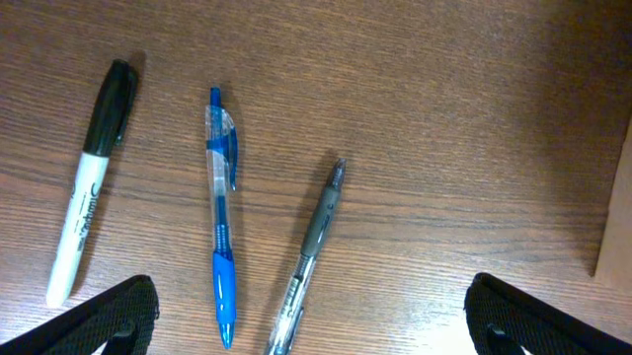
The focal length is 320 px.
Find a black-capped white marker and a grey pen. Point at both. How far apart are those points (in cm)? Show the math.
Black-capped white marker: pixel (115, 99), depth ≈ 16.1 cm
Grey pen: pixel (290, 314), depth ≈ 17.9 cm
Difference across the image ≈ 14.6 cm
Depth difference = 17.9 − 16.1 = 1.8 cm
Total distance = √(difference across the image² + depth difference²) = √(14.6² + 1.8²) = 14.7 cm
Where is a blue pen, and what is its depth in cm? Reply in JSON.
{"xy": [222, 153], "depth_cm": 16.9}
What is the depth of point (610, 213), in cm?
19.9
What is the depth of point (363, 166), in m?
0.186
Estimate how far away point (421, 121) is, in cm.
18.7
